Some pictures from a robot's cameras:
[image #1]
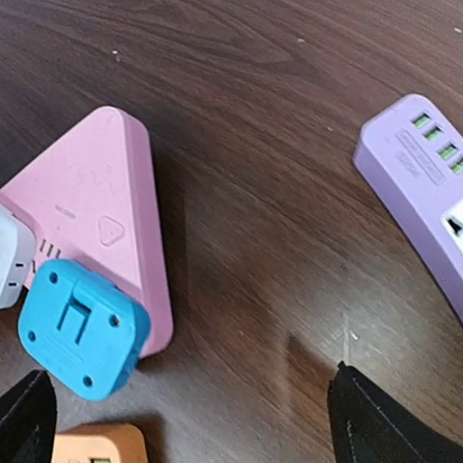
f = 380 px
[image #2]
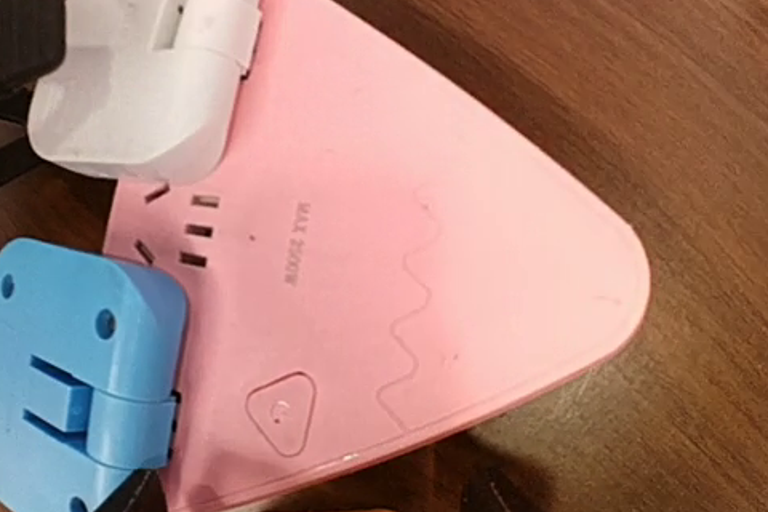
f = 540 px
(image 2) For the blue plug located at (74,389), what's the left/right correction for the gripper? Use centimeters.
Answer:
left by 5
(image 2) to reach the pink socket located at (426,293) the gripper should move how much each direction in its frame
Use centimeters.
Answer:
right by 2; up by 4; forward by 1
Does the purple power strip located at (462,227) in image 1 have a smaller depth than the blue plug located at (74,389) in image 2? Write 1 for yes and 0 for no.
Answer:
0
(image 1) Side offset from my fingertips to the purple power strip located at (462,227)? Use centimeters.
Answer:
right by 13
